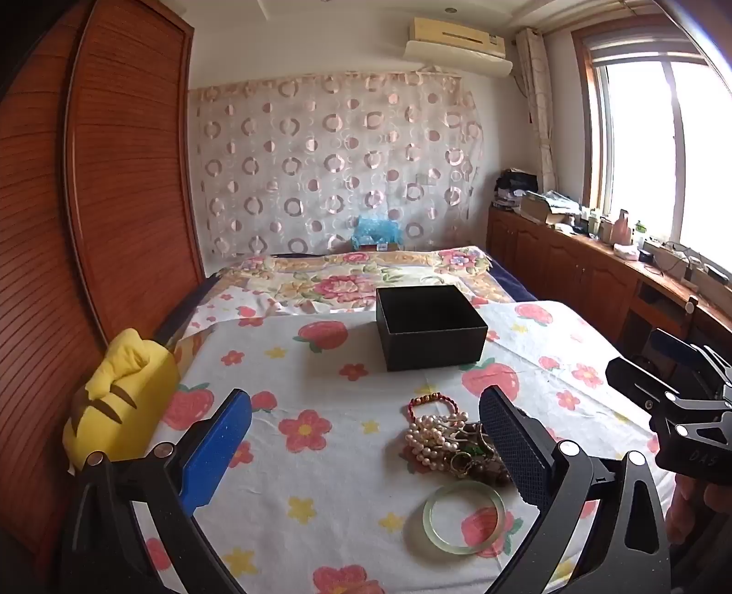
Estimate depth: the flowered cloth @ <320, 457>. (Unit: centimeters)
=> 23.2cm.
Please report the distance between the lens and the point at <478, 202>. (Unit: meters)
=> 2.162m.
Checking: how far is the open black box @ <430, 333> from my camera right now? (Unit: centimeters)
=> 32.0cm.
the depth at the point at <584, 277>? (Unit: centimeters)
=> 121.9cm.
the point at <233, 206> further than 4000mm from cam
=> No.
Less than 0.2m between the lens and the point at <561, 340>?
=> No.
